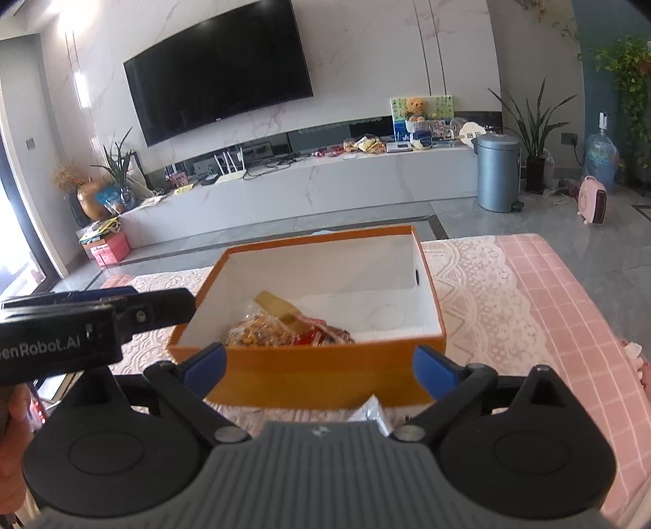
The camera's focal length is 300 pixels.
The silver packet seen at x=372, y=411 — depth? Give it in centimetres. 28.2 cm
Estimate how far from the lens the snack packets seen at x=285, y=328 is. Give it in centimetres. 39.9 cm
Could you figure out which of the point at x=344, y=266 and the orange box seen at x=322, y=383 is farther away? The point at x=344, y=266
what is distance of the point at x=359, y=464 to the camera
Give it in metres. 0.049 m
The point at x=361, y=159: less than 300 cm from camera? Yep
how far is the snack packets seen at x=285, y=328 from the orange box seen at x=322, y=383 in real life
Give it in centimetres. 12.1 cm
